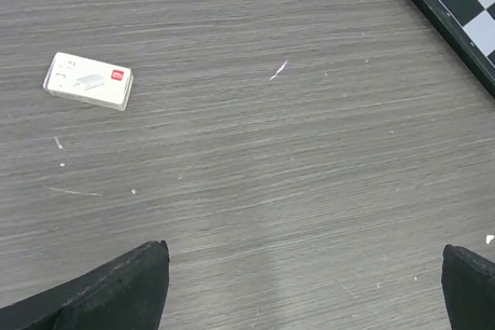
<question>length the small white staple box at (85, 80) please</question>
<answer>60 mm</answer>
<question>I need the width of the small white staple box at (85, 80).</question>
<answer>33 mm</answer>
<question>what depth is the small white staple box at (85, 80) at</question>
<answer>349 mm</answer>
